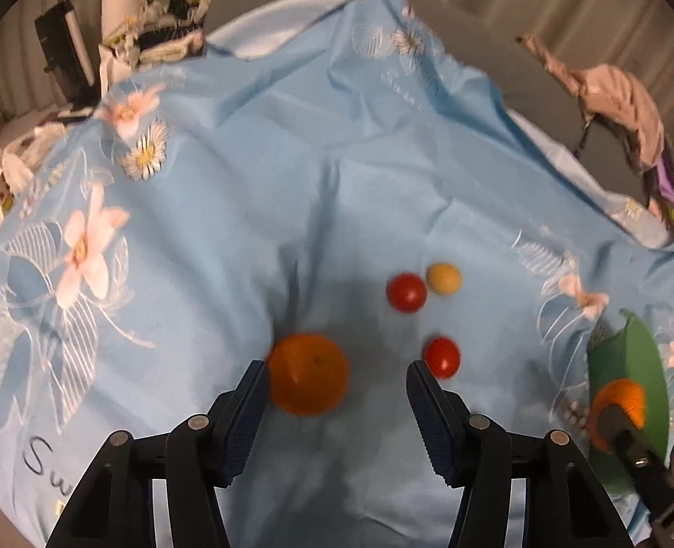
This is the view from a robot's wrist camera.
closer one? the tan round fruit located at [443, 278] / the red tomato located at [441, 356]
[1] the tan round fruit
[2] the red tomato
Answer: 2
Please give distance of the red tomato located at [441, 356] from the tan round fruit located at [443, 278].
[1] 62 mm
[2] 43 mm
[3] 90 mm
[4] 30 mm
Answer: 1
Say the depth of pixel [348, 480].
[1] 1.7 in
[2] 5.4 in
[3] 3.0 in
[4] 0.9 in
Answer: 2
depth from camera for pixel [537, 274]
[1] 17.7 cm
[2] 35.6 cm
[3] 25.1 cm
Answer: 3
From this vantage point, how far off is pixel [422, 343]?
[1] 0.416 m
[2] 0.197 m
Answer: 2
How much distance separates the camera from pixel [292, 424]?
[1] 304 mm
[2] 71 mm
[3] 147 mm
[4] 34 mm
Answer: 3
